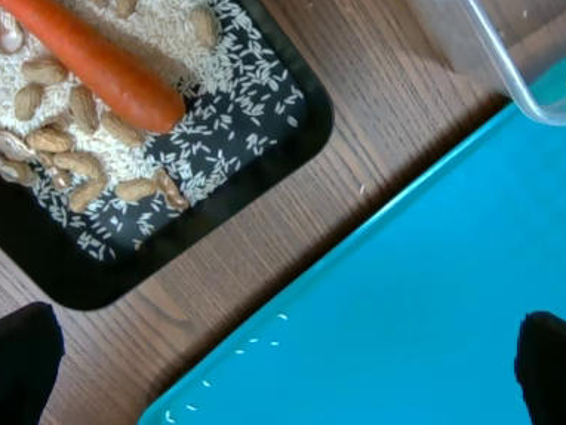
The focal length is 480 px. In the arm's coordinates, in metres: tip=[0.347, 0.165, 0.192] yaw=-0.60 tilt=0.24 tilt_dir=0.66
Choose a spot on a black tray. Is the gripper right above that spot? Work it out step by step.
Black tray: pixel (286, 114)
Where the gripper would land: (264, 141)
Error right in the picture: about 0.012 m
Error up in the picture: about 0.016 m
Picture right, in the arm's axes = (cos(yaw), sin(yaw)) = (cos(-0.60), sin(-0.60)) = (0.825, -0.565)
Picture up, in the arm's axes = (-sin(yaw), cos(yaw)) = (0.565, 0.825)
Move = error right * picture right + error up * picture up = 0.012 * (0.825, -0.565) + 0.016 * (0.565, 0.825) = (0.019, 0.006) m
Target = tip + move = (0.347, 0.165) + (0.019, 0.006) = (0.366, 0.171) m
Distance to move = sqrt(0.019^2 + 0.006^2) = 0.01992 m
Lined up (within 0.02 m)? 0.01992 < 0.02, so yes
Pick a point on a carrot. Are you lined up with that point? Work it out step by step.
Carrot: pixel (74, 40)
Where the gripper would land: (264, 141)
Error right in the picture: about -0.097 m
Error up in the picture: about 0.057 m
Picture right, in the arm's axes = (cos(yaw), sin(yaw)) = (cos(-0.60), sin(-0.60)) = (0.825, -0.565)
Picture up, in the arm's axes = (-sin(yaw), cos(yaw)) = (0.565, 0.825)
Move = error right * picture right + error up * picture up = -0.097 * (0.825, -0.565) + 0.057 * (0.565, 0.825) = (-0.048, 0.102) m
Target = tip + move = (0.347, 0.165) + (-0.048, 0.102) = (0.299, 0.267) m
Distance to move = sqrt((-0.048)^2 + 0.102^2) = 0.113 m
Lined up (within 0.02 m)? 0.113 >= 0.02, so no
